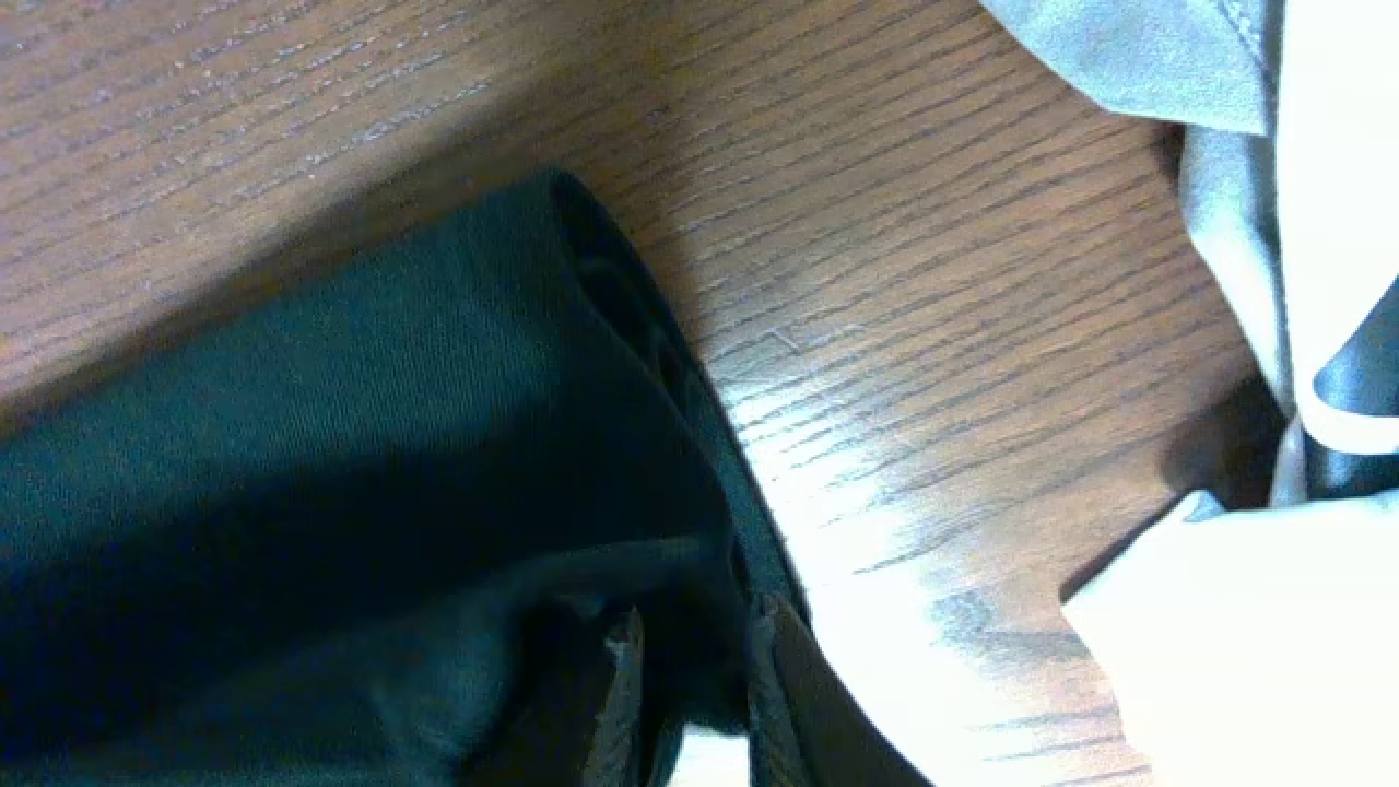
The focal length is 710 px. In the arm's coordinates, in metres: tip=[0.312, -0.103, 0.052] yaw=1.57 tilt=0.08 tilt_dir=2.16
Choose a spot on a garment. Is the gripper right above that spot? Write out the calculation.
Garment: pixel (385, 534)
Spot straight below the gripper: (675, 455)
Offset right in the image ≈ -0.064 m
Offset up in the image ≈ -0.021 m
Image right, in the arm's axes = (cos(yaw), sin(yaw)) = (cos(1.57), sin(1.57)) = (0.001, 1.000)
Image up, in the arm's axes = (-sin(yaw), cos(yaw)) = (-1.000, 0.001)
Move = offset right × image right + offset up × image up = -0.064 × (0.001, 1.000) + (-0.021) × (-1.000, 0.001) = (0.021, -0.064) m
Target = tip + move = (0.312, -0.103) + (0.021, -0.064) = (0.333, -0.167) m
Length of the move = √(0.021² + (-0.064)²) = 0.067 m
Lined up (within 0.02 m)? 0.067 ≥ 0.02, so no
